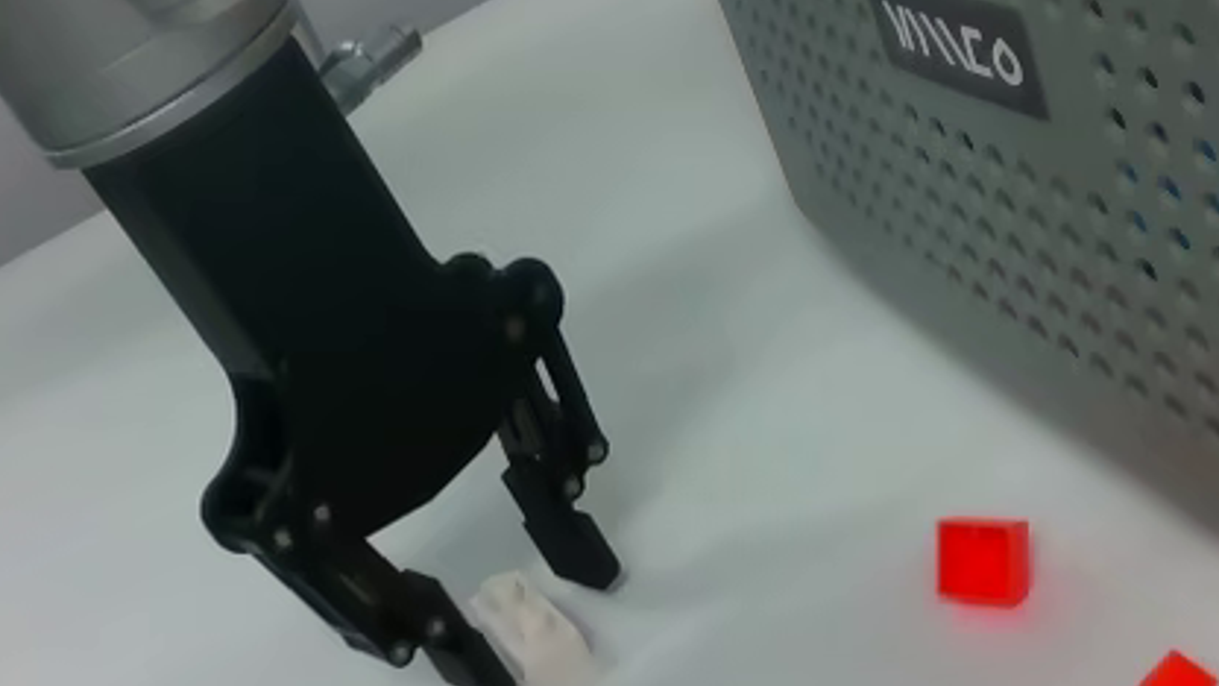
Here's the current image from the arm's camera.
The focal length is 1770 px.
If a wiper moved rightward across the whole photo, which would it pass later, the small red block near column 983, row 552 or the small white block near column 525, row 625?
(1) the small white block
(2) the small red block
(2) the small red block
Moving the small red block near column 983, row 552 only sideways to close the gap with the small white block near column 525, row 625, does it go left or right?
(1) left
(2) right
(1) left
